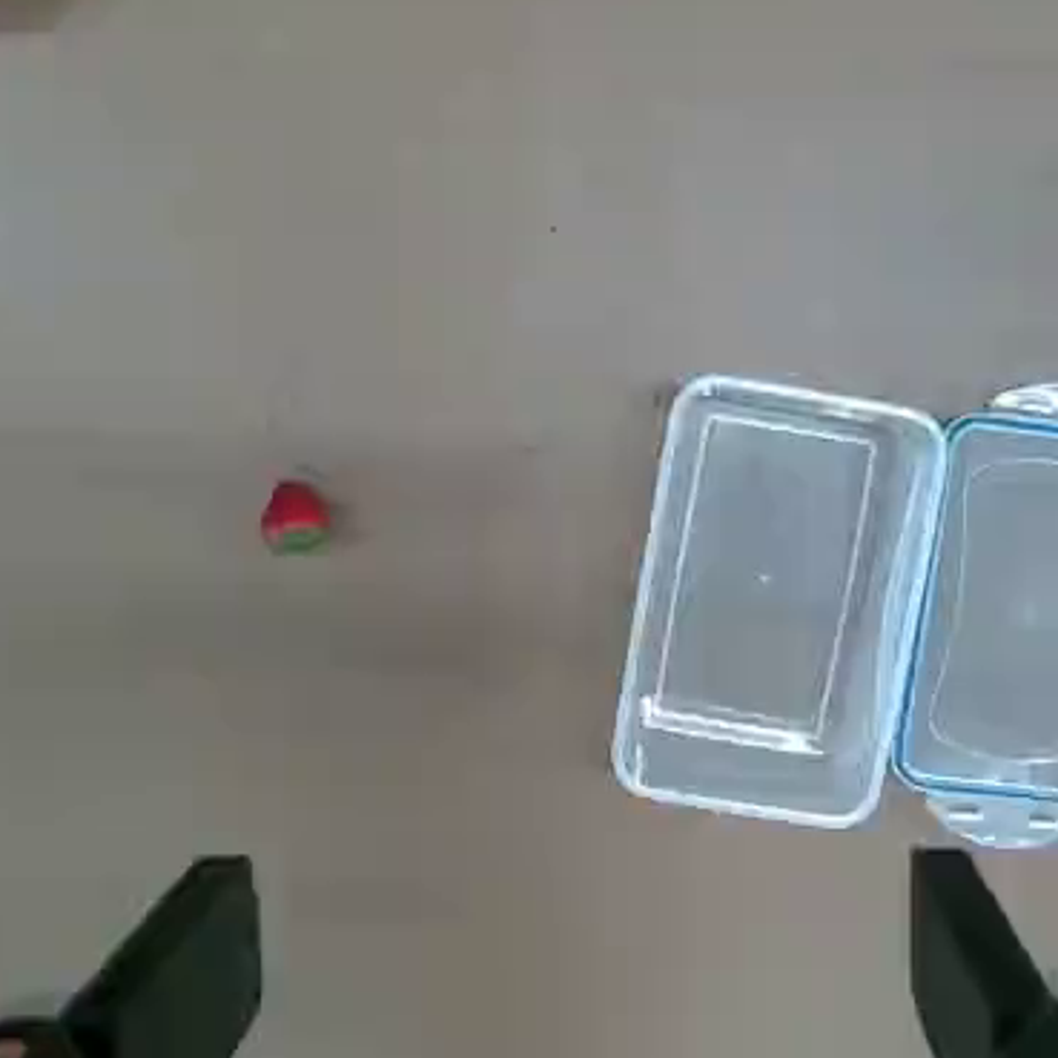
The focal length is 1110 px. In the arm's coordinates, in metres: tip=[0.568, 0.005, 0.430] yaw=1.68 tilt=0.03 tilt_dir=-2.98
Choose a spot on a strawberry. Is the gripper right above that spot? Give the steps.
Strawberry: pixel (299, 517)
Going straight down, the gripper lands at: (642, 505)
Gap right in the picture ≈ -0.172 m
Gap up in the picture ≈ -0.002 m
Picture right, in the arm's axes = (cos(yaw), sin(yaw)) = (cos(1.68), sin(1.68)) = (-0.109, 0.994)
Picture up, in the arm's axes = (-sin(yaw), cos(yaw)) = (-0.994, -0.109)
Move = gap right × picture right + gap up × picture up = -0.172 × (-0.109, 0.994) + (-0.002) × (-0.994, -0.109) = (0.021, -0.171) m
New position = tip + move = (0.568, 0.005) + (0.021, -0.171) = (0.589, -0.166) m
Length of the move = √(0.021² + (-0.171)²) = 0.172 m
Lined up (within 0.02 m)? 0.172 ≥ 0.02, so no
